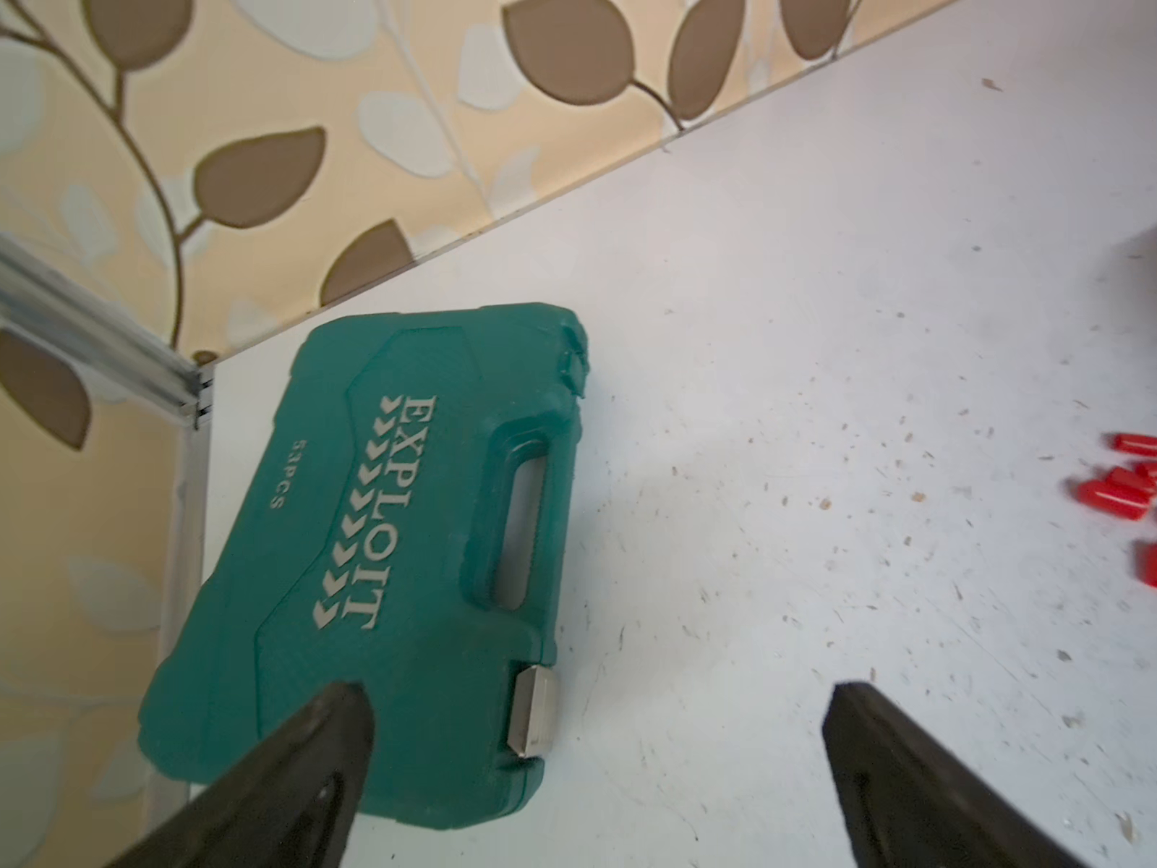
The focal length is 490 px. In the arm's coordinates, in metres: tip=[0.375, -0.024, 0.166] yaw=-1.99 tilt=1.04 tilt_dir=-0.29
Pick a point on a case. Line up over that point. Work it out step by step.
Case: at (418, 526)
Spot straight below the gripper: (671, 730)
Error right in the picture ≈ -0.111 m
Error up in the picture ≈ 0.081 m
Picture right, in the arm's axes = (cos(yaw), sin(yaw)) = (cos(-1.99), sin(-1.99)) = (-0.407, -0.913)
Picture up, in the arm's axes = (-sin(yaw), cos(yaw)) = (0.913, -0.407)
Move = error right · picture right + error up · picture up = -0.111 · (-0.407, -0.913) + 0.081 · (0.913, -0.407) = (0.119, 0.068) m
Target = tip + move = (0.375, -0.024) + (0.119, 0.068) = (0.494, 0.044) m
Distance to move = √(0.119² + 0.068²) = 0.137 m
Already lined up (within 0.02 m)? 0.137 ≥ 0.02, so no
